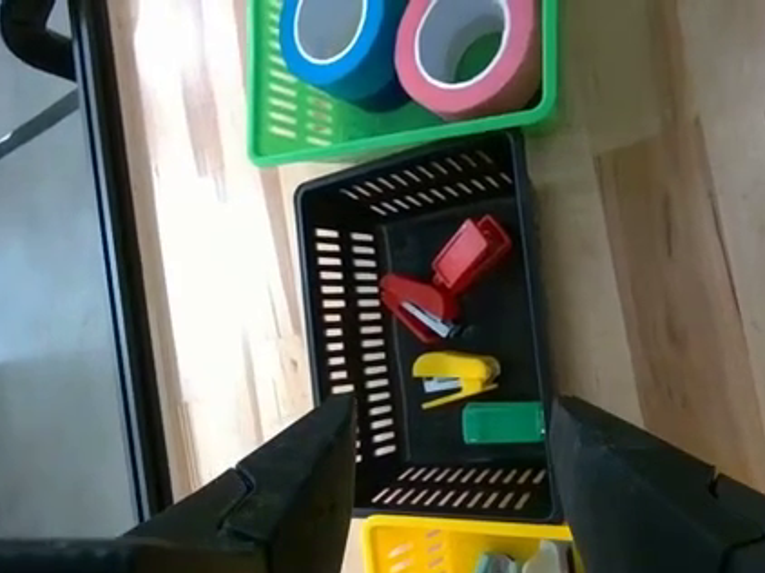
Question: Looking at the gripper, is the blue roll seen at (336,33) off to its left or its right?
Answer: To bring the tool in line with the blue roll seen at (336,33), nudge it left.

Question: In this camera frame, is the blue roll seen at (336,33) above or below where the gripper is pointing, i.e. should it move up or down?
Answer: To face the blue roll seen at (336,33) head-on, the arm should shift in its camera frame up.

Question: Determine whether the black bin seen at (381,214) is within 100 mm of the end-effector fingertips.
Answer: No

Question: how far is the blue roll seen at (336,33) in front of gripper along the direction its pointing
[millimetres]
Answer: The fingertips would draw level with the blue roll seen at (336,33) after a forward move of 200 mm.

